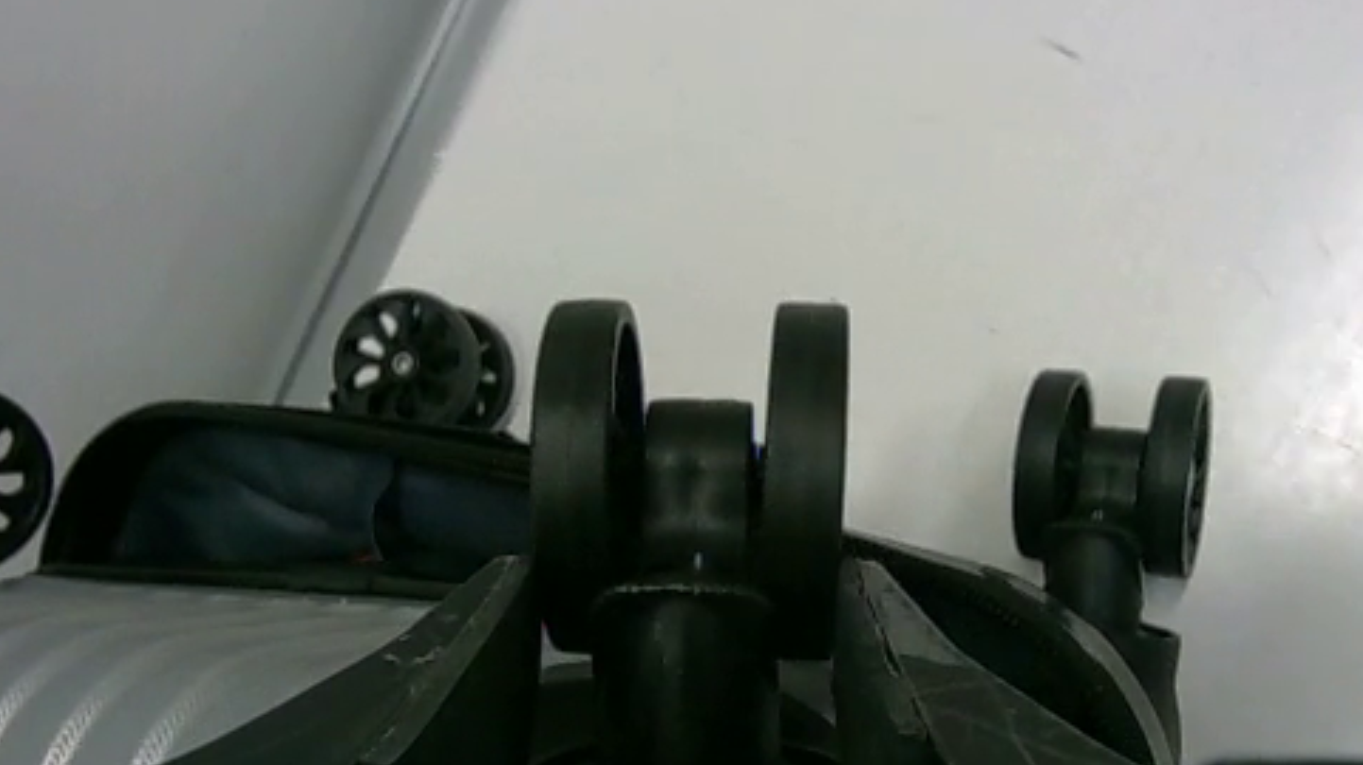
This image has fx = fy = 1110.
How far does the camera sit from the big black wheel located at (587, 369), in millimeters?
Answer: 146 millimeters.
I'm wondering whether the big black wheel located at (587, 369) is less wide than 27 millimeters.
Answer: Yes.
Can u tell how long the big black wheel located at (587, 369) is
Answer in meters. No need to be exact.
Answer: 0.05 meters.
